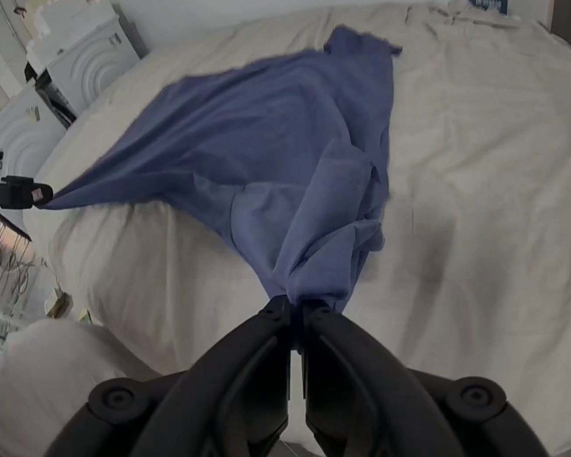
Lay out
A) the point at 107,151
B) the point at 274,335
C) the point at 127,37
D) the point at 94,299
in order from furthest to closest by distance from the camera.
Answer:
the point at 127,37 > the point at 107,151 > the point at 94,299 > the point at 274,335

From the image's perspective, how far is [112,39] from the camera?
3.036 feet

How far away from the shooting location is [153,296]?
0.270 m

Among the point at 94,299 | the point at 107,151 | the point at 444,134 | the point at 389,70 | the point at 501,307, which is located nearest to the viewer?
the point at 501,307

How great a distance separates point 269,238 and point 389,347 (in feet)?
0.476

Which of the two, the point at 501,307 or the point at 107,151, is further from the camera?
the point at 107,151

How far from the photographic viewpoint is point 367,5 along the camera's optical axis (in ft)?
2.043

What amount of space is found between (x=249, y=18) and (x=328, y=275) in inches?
50.75

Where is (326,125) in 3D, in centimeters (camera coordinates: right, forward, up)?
(5.4, 30.6, 13.5)

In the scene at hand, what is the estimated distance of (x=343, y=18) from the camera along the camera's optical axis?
1.866ft

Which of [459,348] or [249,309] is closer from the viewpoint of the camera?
[459,348]

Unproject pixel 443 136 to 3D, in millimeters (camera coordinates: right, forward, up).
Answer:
(204, 262, 113)

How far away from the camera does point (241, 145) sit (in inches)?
13.38

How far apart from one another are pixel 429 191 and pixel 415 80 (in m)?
0.233

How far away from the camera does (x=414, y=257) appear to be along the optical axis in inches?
8.39

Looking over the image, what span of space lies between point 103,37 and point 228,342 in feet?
5.563

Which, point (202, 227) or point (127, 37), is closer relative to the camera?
point (202, 227)

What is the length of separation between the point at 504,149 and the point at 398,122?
15.2cm

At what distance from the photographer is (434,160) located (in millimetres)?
252

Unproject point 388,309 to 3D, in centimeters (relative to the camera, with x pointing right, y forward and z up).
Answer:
(8.9, 20.0, -7.3)

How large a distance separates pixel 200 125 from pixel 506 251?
467 mm

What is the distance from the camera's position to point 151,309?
0.860ft

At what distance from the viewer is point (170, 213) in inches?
12.76
